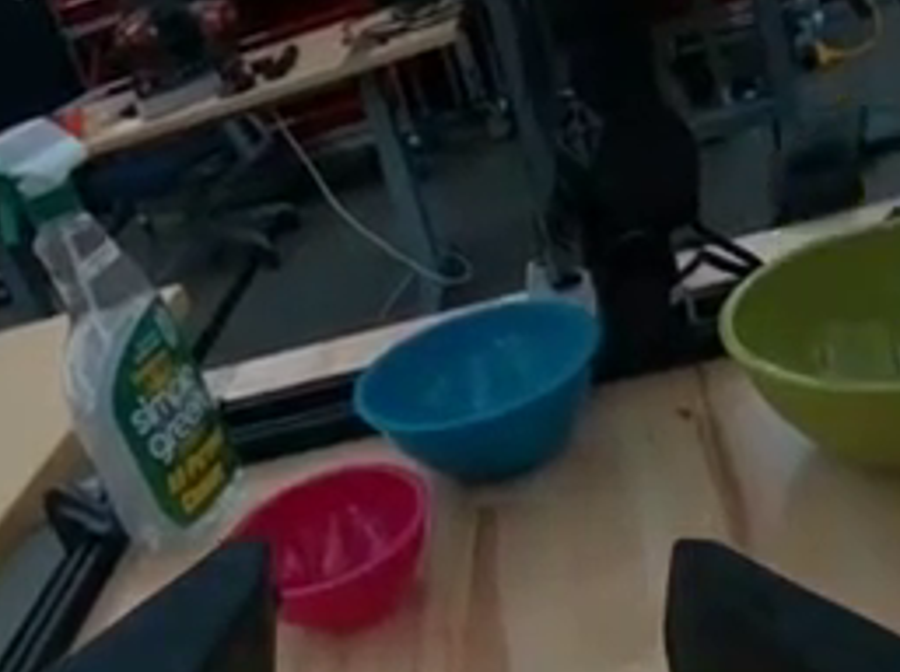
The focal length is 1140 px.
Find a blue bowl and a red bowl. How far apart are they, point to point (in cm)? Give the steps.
Blue bowl: at (495, 421), depth ~ 63.4 cm
Red bowl: at (337, 526), depth ~ 64.0 cm
Offset in the image plane ~ 10.6 cm
Depth offset = 64.0 - 63.4 = 0.6 cm
Straight-line distance = sqrt(offset in the image plane**2 + depth offset**2) = sqrt(10.6**2 + 0.6**2) = 10.6 cm
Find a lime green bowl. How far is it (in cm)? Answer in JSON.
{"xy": [898, 337], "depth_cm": 62.4}
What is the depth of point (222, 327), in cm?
349.0
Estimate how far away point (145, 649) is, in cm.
7.8
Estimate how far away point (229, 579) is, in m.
0.093
